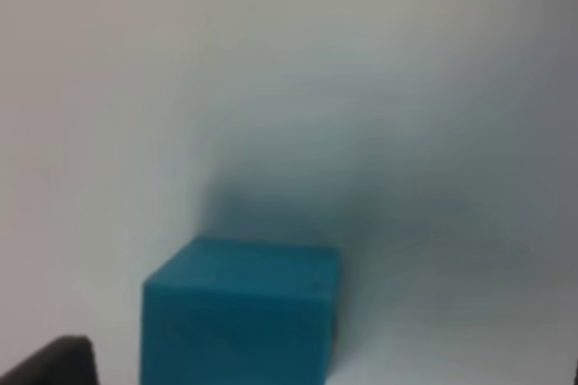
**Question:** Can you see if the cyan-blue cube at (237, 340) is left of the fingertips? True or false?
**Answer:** true

